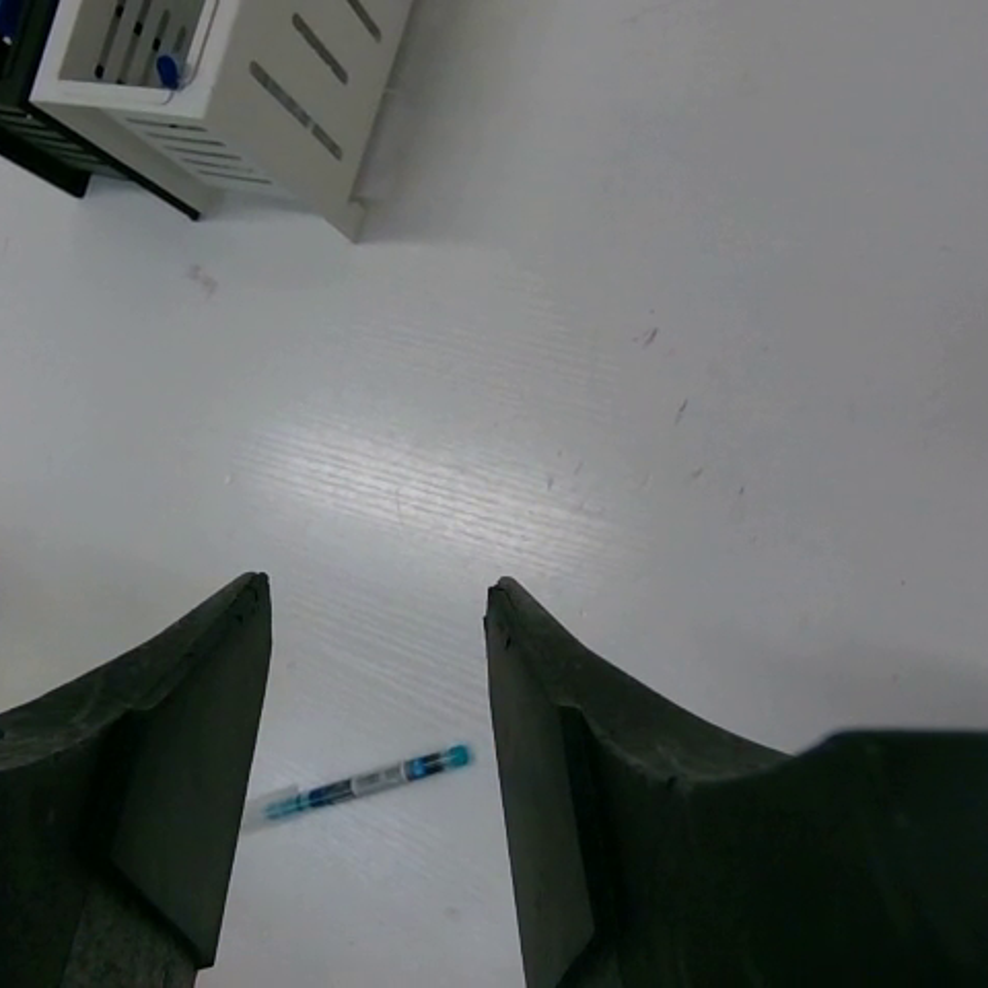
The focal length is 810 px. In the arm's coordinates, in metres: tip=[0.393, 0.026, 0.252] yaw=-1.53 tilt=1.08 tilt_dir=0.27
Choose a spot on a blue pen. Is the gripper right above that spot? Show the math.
Blue pen: at (287, 803)
Going straight down, the gripper lands at: (605, 606)
Gap right in the picture ≈ -0.165 m
Gap up in the picture ≈ -0.098 m
Picture right, in the arm's axes = (cos(yaw), sin(yaw)) = (cos(-1.53), sin(-1.53)) = (0.041, -0.999)
Picture up, in the arm's axes = (-sin(yaw), cos(yaw)) = (0.999, 0.041)
Move = gap right × picture right + gap up × picture up = -0.165 × (0.041, -0.999) + (-0.098) × (0.999, 0.041) = (-0.105, 0.161) m
New position = tip + move = (0.393, 0.026) + (-0.105, 0.161) = (0.288, 0.187) m
Length of the move = √((-0.105)² + 0.161²) = 0.192 m
Lined up (within 0.02 m)? 0.192 ≥ 0.02, so no
